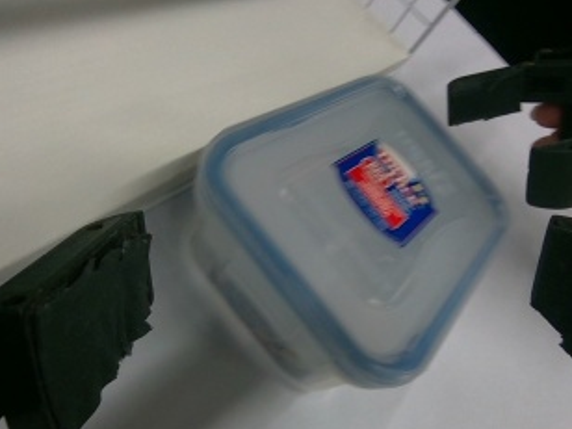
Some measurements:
Operator: Which is closer to the camera if you compare the surface at (448,39) and the box seen at (348,229)?
Robot: the box seen at (348,229)
Operator: Depth of the surface at (487,346) minus depth of the surface at (17,233) in centimetres? No need to be exact.
Robot: 8 centimetres
Operator: Tell me how far into the scene the surface at (407,257) sits, measured from the camera. Use centimetres. No need to be exact.
Robot: 13 centimetres
Operator: Estimate how far from the lens the surface at (88,86) is. Use centimetres. No need to be exact.
Robot: 16 centimetres
Operator: Give me the range from the camera to the surface at (181,194). Use centimetres. No need to be exact.
Robot: 17 centimetres
Operator: Is it more than 12 centimetres from the camera to the surface at (389,127)? Return a boolean.
Robot: true
